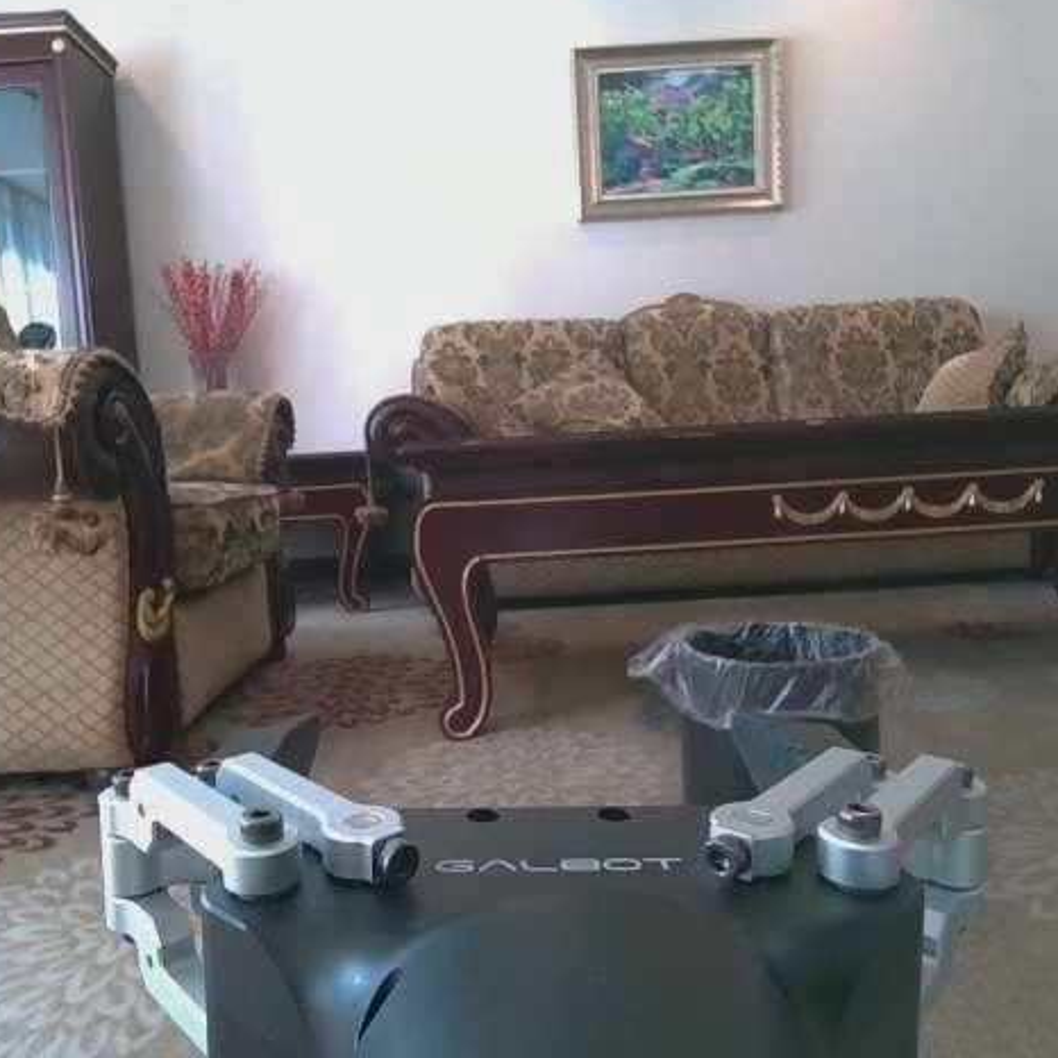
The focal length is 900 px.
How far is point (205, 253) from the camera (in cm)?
351.5
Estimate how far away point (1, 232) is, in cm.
318.4
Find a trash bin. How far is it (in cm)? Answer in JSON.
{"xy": [759, 670], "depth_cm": 89.9}
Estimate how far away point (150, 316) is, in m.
3.540
